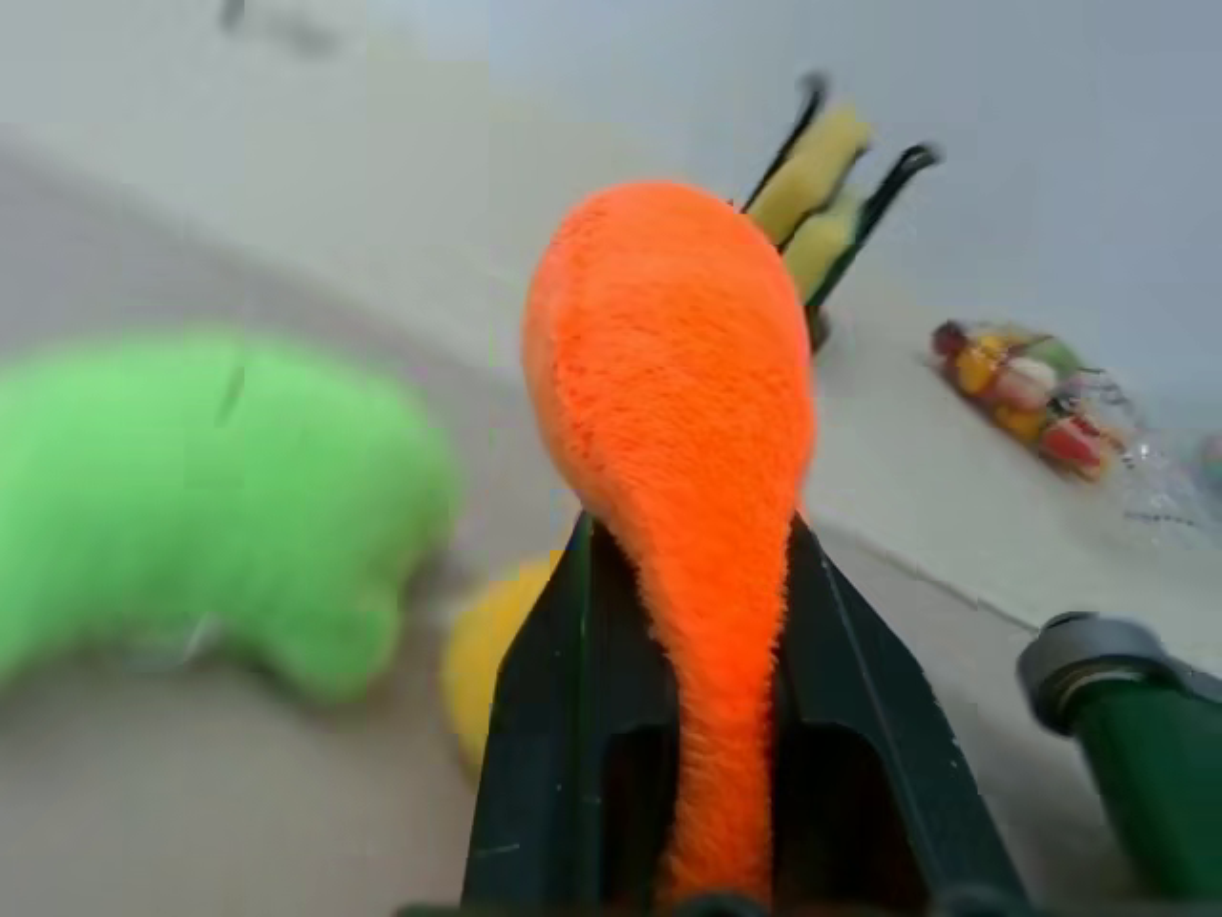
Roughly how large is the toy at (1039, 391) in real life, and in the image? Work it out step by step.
Actual size: about 13.3 cm
Opposite edges: (959, 322), (1114, 456)
Size in pixels = sqrt((1114 - 959)^2 + (456 - 322)^2) = 205 px
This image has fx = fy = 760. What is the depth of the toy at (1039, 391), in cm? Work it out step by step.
Depth = focal length * actual size / size in pixels = 760 * 13.3 / 205 = 49.3 cm
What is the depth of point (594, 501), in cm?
7.3
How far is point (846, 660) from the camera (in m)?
0.063
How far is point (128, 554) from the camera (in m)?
0.133
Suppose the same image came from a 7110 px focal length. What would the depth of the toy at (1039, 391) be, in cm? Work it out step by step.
Depth = focal length * actual size / size in pixels = 7110 * 13.3 / 205 = 461.3 cm
